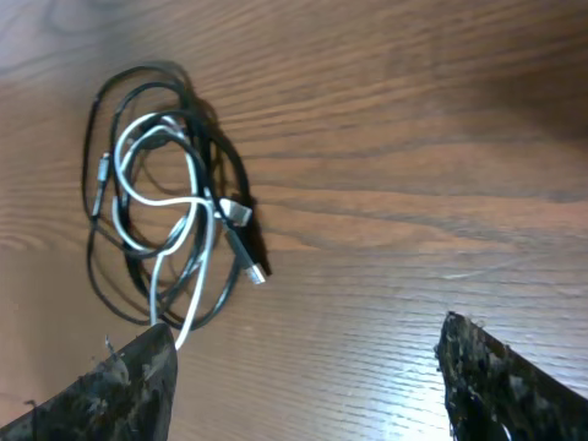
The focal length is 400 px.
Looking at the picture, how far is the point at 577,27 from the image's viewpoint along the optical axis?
162mm

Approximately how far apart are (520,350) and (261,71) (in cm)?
21.5

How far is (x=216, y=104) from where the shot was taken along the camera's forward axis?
0.931ft

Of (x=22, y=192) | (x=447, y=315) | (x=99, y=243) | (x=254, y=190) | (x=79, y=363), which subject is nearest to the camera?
(x=447, y=315)

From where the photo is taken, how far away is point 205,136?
0.921ft

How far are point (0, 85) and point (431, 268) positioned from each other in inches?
22.84

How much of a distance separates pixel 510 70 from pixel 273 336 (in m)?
0.195

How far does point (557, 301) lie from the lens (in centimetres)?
16.6

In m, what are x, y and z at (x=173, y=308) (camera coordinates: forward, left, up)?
(0.312, 0.094, -0.069)

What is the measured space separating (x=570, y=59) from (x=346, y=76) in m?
0.106

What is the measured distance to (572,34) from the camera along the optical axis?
0.162 metres

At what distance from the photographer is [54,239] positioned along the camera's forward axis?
42.6 cm

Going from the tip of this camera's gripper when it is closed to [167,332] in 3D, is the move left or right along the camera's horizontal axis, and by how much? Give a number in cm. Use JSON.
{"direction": "left", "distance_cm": 3.0}

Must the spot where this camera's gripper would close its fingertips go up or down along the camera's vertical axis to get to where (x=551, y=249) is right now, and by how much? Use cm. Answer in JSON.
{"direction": "up", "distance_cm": 2.2}

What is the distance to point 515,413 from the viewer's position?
2.46 inches

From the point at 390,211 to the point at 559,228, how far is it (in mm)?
76

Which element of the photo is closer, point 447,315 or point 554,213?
point 554,213

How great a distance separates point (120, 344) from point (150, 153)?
0.173 m

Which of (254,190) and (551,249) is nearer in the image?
(551,249)

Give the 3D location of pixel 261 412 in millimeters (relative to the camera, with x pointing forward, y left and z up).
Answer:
(261, 21, -126)

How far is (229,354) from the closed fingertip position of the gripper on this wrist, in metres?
0.197

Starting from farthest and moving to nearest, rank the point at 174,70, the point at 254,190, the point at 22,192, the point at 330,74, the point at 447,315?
the point at 22,192
the point at 174,70
the point at 254,190
the point at 330,74
the point at 447,315

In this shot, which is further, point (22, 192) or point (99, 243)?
point (22, 192)

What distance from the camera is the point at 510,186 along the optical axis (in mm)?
176

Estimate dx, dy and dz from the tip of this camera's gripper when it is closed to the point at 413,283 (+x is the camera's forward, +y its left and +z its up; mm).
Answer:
(107, -60, 2)

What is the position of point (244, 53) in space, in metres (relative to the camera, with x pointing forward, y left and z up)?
(0.268, 0.033, 0.113)

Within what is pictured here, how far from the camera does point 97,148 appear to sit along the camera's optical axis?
14.79 inches
